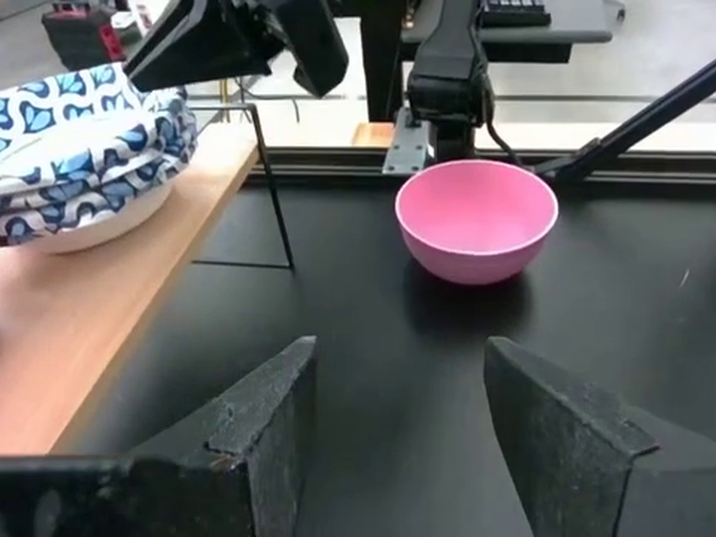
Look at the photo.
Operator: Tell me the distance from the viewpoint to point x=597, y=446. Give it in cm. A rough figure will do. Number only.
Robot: 6
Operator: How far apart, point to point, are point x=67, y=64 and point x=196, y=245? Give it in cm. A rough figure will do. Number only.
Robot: 388
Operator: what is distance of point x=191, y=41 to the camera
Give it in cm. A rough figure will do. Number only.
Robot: 27
